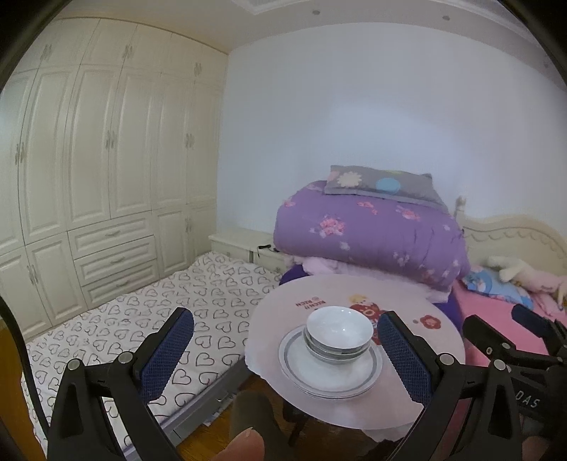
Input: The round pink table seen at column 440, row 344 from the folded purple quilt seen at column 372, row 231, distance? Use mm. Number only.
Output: 642
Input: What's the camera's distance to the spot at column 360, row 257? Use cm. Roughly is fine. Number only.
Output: 104
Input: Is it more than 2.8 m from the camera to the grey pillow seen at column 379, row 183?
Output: No
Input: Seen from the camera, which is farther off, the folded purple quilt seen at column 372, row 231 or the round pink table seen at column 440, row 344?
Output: folded purple quilt
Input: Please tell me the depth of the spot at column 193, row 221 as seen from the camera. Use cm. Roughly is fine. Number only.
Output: 207
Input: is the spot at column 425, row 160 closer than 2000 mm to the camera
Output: Yes
